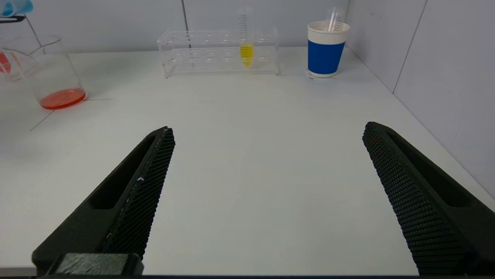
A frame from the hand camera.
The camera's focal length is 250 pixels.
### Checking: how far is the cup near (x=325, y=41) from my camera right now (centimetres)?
The depth is 45.1 centimetres.

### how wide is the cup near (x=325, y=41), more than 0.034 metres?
yes

